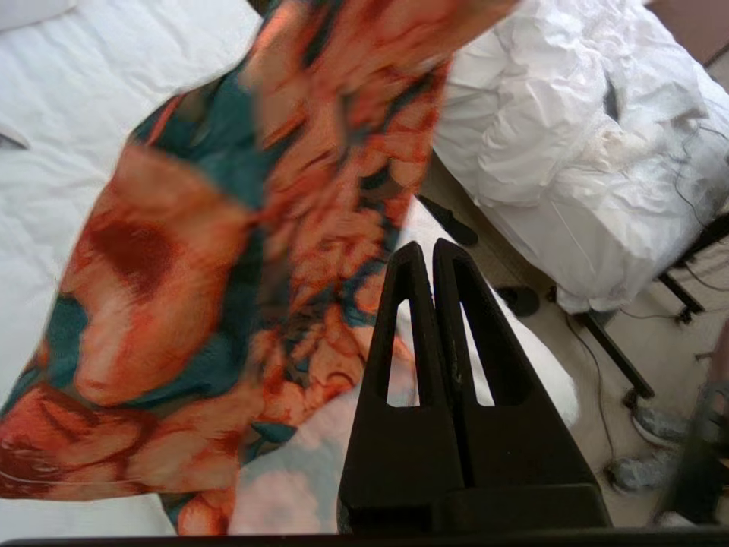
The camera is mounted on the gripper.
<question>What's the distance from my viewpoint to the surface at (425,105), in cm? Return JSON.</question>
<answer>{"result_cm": 47.8}</answer>
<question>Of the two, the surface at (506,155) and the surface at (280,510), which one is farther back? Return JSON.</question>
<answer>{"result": "surface at (506,155)"}</answer>
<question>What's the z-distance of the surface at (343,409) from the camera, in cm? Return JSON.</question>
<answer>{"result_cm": 66.6}</answer>
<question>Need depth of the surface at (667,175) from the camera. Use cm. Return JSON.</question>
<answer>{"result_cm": 131.8}</answer>
